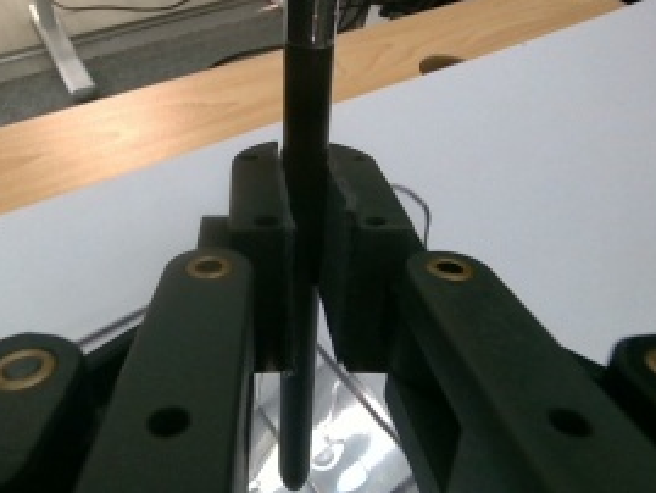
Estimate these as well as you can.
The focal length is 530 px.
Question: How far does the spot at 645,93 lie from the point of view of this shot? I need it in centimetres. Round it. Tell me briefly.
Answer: Approximately 40 centimeters.

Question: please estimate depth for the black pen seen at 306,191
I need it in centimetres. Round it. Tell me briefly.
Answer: The depth is 11 centimeters.

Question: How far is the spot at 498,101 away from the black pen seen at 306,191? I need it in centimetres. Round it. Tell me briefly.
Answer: About 31 centimeters, straight-line.

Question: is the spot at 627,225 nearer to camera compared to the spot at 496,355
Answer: no

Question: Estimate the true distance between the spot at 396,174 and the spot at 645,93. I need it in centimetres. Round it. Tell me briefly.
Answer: Roughly 22 centimeters.

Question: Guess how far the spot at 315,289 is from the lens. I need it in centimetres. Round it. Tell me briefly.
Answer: That's 11 centimeters.

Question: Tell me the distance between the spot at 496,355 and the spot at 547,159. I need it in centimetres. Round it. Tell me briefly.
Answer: Estimated: 30 centimeters.

